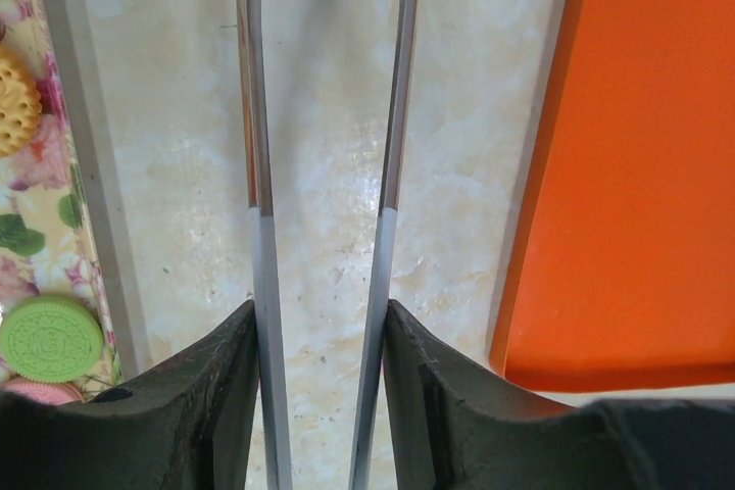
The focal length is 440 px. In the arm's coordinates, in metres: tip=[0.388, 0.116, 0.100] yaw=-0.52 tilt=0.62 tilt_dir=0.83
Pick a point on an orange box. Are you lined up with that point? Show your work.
Orange box: at (633, 308)
Going straight down, the gripper lands at: (301, 245)
Offset right in the picture ≈ 0.208 m
Offset up in the picture ≈ -0.049 m
Picture right, in the arm's axes = (cos(yaw), sin(yaw)) = (cos(-0.52), sin(-0.52)) = (0.868, -0.497)
Picture up, in the arm's axes = (-sin(yaw), cos(yaw)) = (0.497, 0.868)
Move = offset right * picture right + offset up * picture up = 0.208 * (0.868, -0.497) + (-0.049) * (0.497, 0.868) = (0.156, -0.146) m
Goal = tip + move = (0.388, 0.116) + (0.156, -0.146) = (0.544, -0.030) m
Distance to move = sqrt(0.156^2 + (-0.146)^2) = 0.214 m
Lined up (within 0.02 m)? 0.214 >= 0.02, so no
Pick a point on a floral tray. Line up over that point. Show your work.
Floral tray: at (11, 199)
Going straight down, the gripper lands at: (301, 245)
Offset right in the picture ≈ -0.130 m
Offset up in the picture ≈ 0.027 m
Picture right, in the arm's axes = (cos(yaw), sin(yaw)) = (cos(-0.52), sin(-0.52)) = (0.868, -0.497)
Picture up, in the arm's axes = (-sin(yaw), cos(yaw)) = (0.497, 0.868)
Move = offset right * picture right + offset up * picture up = -0.130 * (0.868, -0.497) + 0.027 * (0.497, 0.868) = (-0.099, 0.088) m
Goal = tip + move = (0.388, 0.116) + (-0.099, 0.088) = (0.289, 0.204) m
Distance to move = sqrt((-0.099)^2 + 0.088^2) = 0.132 m
Lined up before moving (within 0.02 m)? 0.132 >= 0.02, so no
